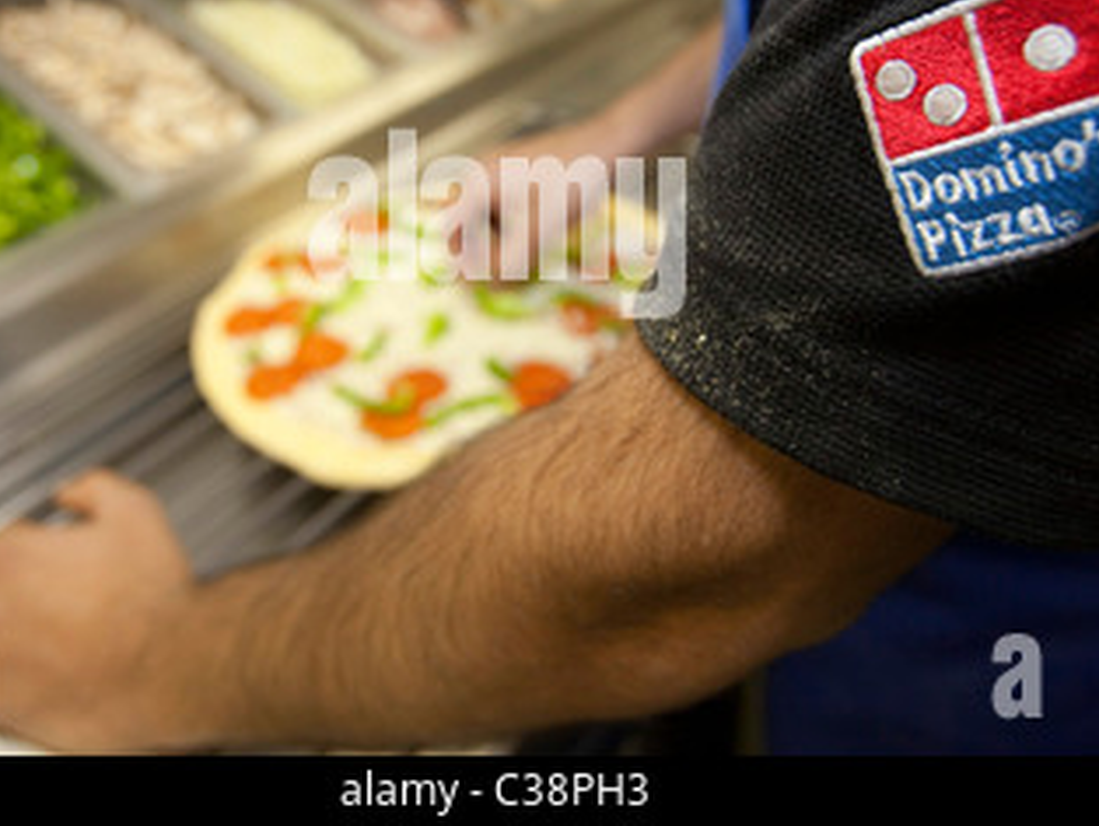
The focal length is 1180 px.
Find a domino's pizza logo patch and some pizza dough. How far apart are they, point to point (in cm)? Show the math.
Domino's pizza logo patch: at (1016, 117), depth: about 28.9 cm
Pizza dough: at (400, 341), depth: about 79.5 cm
Difference in the image plane: about 21.1 cm
Depth difference = 79.5 - 28.9 = 50.6 cm
Distance = sqrt(difference in the image plane^2 + depth difference^2) = sqrt(21.1^2 + 50.6^2) = 54.8 cm
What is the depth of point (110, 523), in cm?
57.4
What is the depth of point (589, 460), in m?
0.378
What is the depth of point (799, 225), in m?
0.320
